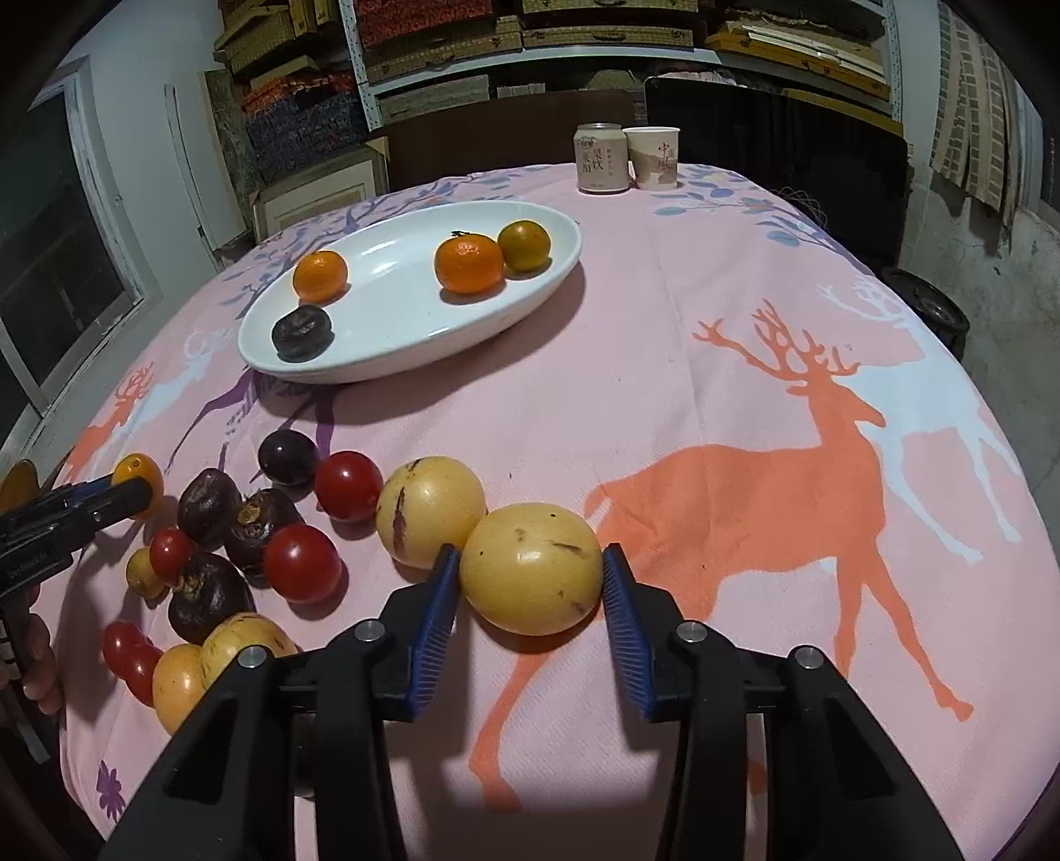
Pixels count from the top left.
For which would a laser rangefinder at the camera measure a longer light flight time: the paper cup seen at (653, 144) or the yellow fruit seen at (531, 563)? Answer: the paper cup
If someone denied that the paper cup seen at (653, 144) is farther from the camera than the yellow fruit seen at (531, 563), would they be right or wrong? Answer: wrong
